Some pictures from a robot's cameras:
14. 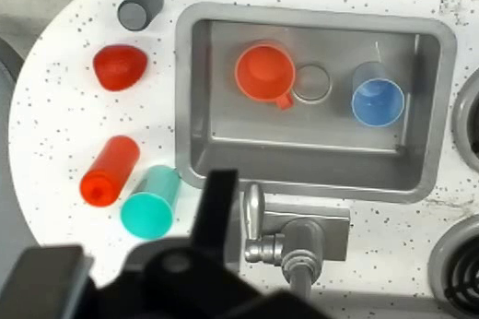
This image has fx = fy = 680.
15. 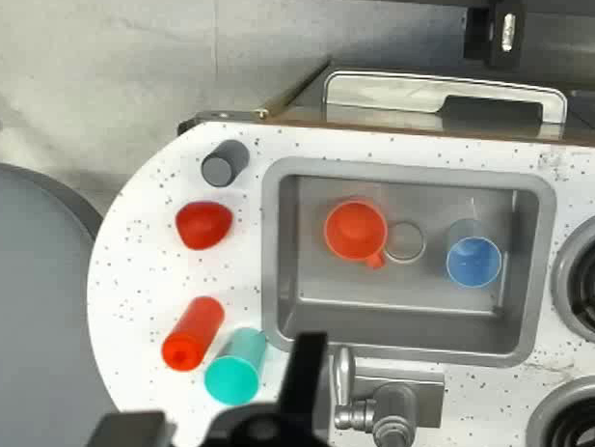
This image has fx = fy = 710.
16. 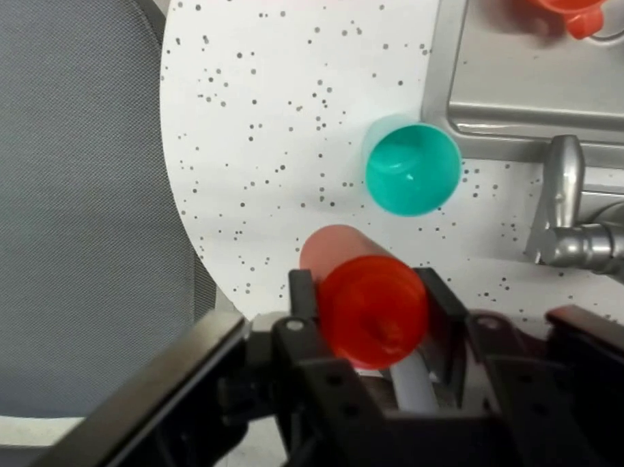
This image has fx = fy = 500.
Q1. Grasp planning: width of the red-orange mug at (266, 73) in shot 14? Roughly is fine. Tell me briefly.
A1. Roughly 6 cm.

